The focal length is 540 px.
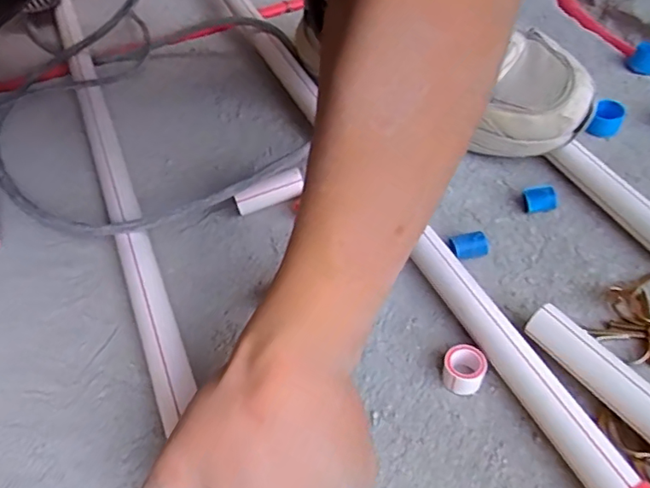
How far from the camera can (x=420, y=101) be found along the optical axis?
216mm

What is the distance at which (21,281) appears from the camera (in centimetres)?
44.3

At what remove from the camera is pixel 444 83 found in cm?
21.2

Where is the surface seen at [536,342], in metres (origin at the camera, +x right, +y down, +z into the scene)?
(0.133, 0.062, 0.340)

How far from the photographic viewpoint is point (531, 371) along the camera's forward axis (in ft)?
1.04

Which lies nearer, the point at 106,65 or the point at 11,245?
the point at 11,245

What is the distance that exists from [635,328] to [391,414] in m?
0.17

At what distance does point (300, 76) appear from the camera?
20.87 inches

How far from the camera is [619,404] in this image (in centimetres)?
30.4

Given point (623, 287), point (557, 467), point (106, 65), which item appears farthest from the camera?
point (106, 65)

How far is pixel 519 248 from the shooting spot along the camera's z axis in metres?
0.41

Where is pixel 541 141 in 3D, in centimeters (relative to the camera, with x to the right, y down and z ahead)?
(17.0, -8.1, 42.6)

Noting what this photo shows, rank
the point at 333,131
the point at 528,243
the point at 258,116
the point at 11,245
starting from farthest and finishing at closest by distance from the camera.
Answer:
1. the point at 258,116
2. the point at 11,245
3. the point at 528,243
4. the point at 333,131

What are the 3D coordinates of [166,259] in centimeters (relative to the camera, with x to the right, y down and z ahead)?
(-12.7, 1.3, 43.6)

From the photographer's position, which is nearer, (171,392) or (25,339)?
(171,392)

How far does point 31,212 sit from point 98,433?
0.23m

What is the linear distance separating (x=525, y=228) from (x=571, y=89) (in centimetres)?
11.0

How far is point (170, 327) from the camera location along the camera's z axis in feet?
1.21

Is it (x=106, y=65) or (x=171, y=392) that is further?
(x=106, y=65)

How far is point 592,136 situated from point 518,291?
0.18m

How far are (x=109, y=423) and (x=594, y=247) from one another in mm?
364

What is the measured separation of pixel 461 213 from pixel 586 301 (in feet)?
0.38

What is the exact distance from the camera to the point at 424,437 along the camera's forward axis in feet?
1.08
